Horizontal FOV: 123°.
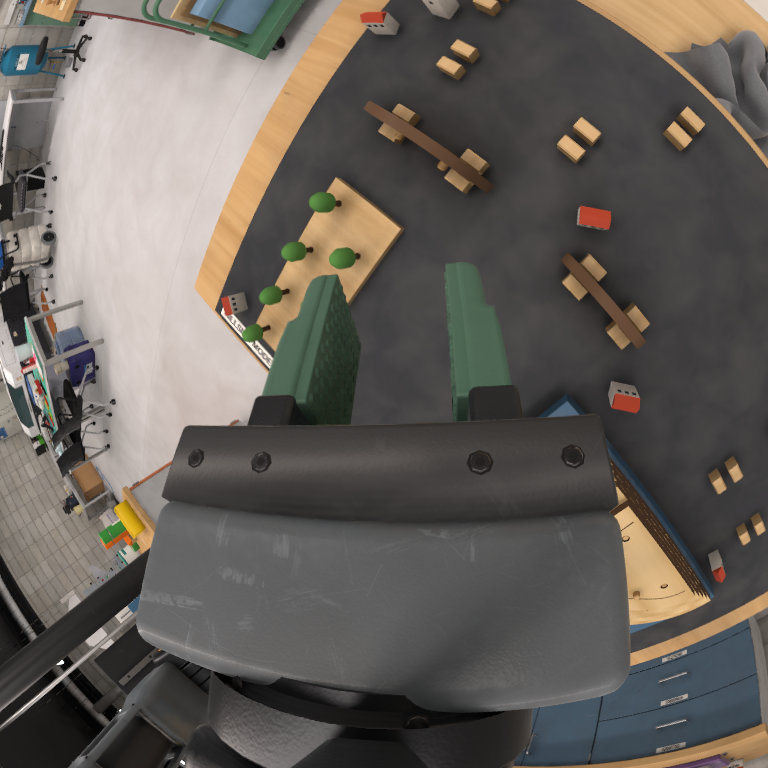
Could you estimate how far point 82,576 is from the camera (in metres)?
4.422

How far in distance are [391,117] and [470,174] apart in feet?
0.233

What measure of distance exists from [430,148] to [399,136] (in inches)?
3.03

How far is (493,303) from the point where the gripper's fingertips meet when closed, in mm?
206

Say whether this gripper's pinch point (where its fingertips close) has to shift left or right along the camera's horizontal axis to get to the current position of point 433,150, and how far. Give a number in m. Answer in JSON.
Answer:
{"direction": "right", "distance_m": 0.028}

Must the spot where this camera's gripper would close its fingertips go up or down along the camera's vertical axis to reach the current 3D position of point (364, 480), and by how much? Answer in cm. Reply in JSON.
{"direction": "down", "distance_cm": 4.5}

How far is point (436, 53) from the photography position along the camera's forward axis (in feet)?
0.750

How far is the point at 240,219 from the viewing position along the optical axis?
0.409 meters

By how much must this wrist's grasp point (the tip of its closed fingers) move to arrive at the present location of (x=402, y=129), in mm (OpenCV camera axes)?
(7, -149, 77)

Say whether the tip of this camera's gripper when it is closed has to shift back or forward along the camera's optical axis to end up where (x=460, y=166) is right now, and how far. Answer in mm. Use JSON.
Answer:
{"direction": "forward", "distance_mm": 87}

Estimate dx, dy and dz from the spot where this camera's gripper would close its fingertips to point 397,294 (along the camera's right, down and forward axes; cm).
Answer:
(0.8, -6.1, 21.7)

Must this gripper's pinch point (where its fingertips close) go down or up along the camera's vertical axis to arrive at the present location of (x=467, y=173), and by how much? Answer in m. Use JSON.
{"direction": "up", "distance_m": 0.125}

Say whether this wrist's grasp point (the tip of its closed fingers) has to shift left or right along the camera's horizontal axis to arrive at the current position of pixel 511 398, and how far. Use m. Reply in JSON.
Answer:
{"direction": "right", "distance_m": 0.022}

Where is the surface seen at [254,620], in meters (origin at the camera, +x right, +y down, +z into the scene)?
(-0.022, 0.041, 0.050)

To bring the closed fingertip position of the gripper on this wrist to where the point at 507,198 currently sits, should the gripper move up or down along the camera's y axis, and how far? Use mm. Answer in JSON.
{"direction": "up", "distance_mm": 130}

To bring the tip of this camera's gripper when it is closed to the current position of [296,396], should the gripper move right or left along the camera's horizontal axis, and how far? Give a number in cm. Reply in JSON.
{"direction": "left", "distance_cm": 2.7}

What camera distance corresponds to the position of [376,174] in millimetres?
305

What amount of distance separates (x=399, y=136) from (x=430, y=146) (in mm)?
77

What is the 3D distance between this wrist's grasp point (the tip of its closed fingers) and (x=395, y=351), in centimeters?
24.3

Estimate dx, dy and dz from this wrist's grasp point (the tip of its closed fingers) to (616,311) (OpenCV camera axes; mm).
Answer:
(158, -24, 84)
